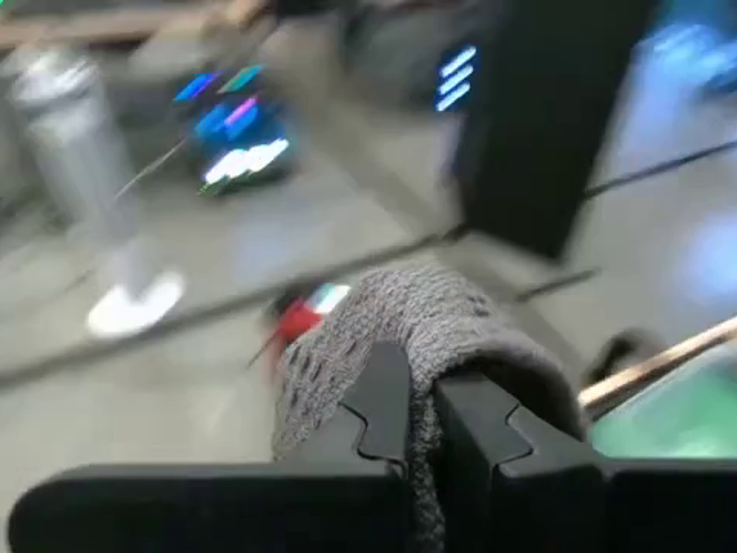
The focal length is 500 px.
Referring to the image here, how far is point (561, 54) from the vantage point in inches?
65.37

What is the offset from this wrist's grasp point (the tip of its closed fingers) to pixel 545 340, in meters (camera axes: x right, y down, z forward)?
(0.667, 0.223, 1.790)

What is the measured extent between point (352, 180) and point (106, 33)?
135.9 centimetres

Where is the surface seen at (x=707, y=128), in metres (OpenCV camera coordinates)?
(2.321, -1.017, 3.407)

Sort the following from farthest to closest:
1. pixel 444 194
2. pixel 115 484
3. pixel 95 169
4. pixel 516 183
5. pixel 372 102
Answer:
pixel 372 102, pixel 444 194, pixel 516 183, pixel 95 169, pixel 115 484

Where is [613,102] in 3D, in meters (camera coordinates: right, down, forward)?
(0.805, -0.573, 1.637)

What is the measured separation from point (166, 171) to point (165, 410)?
1.663m

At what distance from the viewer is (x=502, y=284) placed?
2.157 meters

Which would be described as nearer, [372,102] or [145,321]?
[145,321]

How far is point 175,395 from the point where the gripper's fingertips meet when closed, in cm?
176.5

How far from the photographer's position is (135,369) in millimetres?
1777

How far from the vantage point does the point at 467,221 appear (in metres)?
2.315

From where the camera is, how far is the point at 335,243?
236.7cm

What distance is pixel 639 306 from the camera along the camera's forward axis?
6.763ft

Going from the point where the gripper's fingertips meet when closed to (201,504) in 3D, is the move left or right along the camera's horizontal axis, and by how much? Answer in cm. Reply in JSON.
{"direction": "left", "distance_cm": 2.1}

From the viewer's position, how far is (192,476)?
0.035 m

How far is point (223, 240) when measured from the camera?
2.368 meters

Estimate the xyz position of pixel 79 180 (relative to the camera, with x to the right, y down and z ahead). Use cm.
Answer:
(-92.3, -30.6, 156.8)

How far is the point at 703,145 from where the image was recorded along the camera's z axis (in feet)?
10.511

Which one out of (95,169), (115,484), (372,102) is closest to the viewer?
(115,484)

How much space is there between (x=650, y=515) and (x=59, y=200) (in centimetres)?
298.0

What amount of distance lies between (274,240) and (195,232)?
0.395 meters

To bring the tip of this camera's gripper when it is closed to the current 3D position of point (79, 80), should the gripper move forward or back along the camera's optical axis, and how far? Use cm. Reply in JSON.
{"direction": "forward", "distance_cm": 132.8}

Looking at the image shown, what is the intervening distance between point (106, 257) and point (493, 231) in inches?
62.41

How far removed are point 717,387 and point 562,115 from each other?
1287mm

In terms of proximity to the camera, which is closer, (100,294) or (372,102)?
(100,294)
